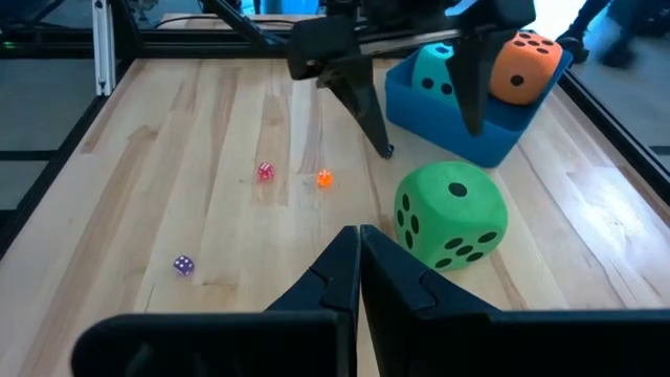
So which is further, the surface at <281, 190> or the surface at <327, 304>? Reply in plain English.
=> The more distant is the surface at <281, 190>.
I want to know how far the surface at <327, 304> is from the surface at <628, 84>. Report lengths in m. Reply in plain English.
=> Approximately 3.082 meters.
Is the camera more than 0.2 meters away from the surface at <191, 162>?
=> yes
